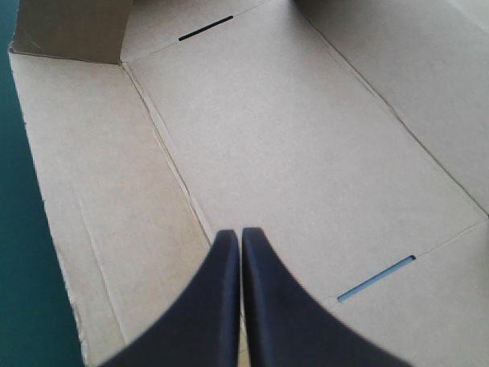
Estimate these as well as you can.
Prompt: Side of the brown box at pixel <302, 142> with respect to the end effector: left or right?
Response: right

Prompt: How much left-right adjustment before the fingers are lined up with the teal-green cover at pixel <5, 223>, in metres? Round it.
Response: left 0.17

